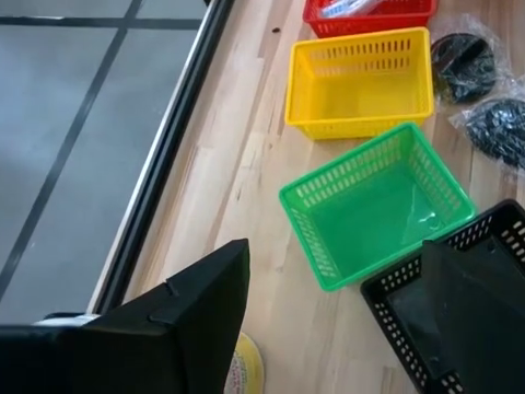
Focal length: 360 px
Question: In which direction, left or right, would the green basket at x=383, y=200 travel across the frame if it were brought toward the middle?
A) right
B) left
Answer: B

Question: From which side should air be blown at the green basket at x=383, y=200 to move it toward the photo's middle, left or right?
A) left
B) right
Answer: B

